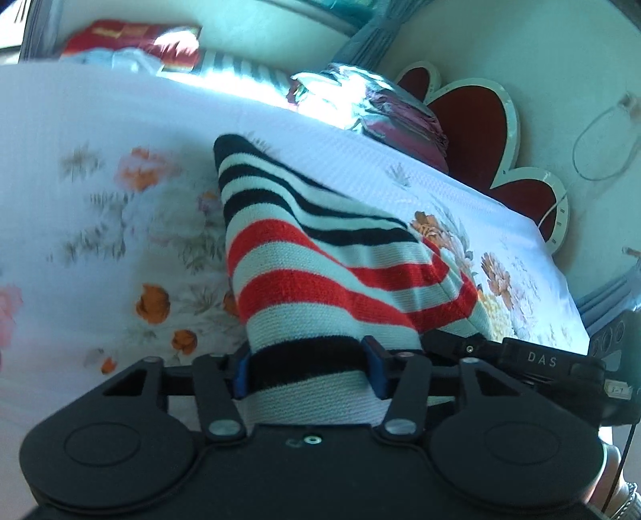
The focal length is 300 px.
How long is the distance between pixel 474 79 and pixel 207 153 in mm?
1563

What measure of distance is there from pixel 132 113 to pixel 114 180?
122mm

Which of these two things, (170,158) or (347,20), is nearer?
(170,158)

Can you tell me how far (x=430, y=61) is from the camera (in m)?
1.46

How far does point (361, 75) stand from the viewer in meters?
0.99

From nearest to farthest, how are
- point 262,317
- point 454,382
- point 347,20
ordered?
1. point 454,382
2. point 262,317
3. point 347,20

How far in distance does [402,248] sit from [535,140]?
51.77 inches

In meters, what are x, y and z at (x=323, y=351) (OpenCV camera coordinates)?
(0.005, 0.033, 0.122)

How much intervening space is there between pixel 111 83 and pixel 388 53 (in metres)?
1.81

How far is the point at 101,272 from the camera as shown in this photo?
0.16 meters

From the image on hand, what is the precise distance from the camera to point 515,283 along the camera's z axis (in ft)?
1.59

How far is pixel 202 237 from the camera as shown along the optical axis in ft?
0.70

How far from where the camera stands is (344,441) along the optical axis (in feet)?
0.18

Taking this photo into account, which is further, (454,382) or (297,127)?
(297,127)

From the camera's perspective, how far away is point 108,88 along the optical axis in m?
0.26

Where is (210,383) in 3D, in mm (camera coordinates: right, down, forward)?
(-30, 33, 79)

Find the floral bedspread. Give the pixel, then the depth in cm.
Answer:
(100, 192), 18.8 cm

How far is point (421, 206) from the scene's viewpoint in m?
0.45
